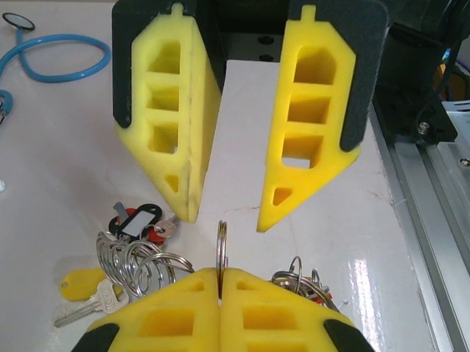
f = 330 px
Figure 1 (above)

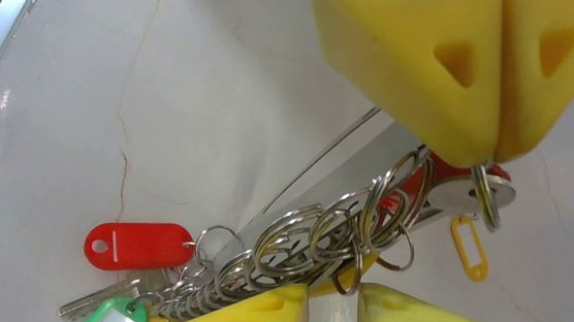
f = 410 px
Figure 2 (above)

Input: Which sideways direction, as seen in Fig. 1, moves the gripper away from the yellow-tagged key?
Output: right
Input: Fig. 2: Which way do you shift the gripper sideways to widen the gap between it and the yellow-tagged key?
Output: left
